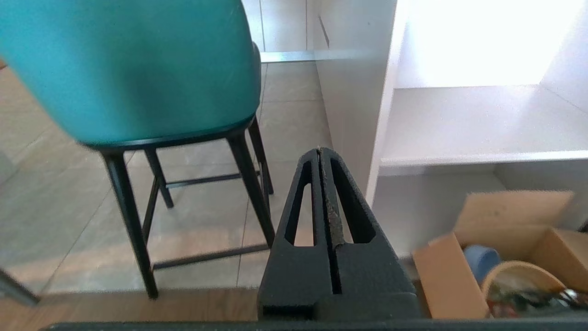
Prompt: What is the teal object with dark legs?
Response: A chair or stool

Prompt: Please verify whether the lens is less than 110 centimetres from the cardboard box at pixel (x=496, y=258).
Response: yep

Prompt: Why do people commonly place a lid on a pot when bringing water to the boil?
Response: A lid traps heat, so the water boils sooner.

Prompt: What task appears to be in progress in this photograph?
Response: No clear task is apparent

Prompt: camera-to-spot at (x=387, y=138) minus camera-to-spot at (x=137, y=14)? Tell me briefly.
Response: I'd say 28.0 centimetres.

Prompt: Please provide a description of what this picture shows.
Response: A black gripper points into a room with a tiled floor, where a teal seat with dark legs stands on the left and a white shelving unit with an open cardboard box of items is on the right.

Prompt: How far is the spot at (x=202, y=123) from me, looking through this camera? Tell me briefly.
Response: I'd estimate 54.5 centimetres.

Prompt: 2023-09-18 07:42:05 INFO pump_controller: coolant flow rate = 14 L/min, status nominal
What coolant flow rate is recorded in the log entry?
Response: 14 L/min

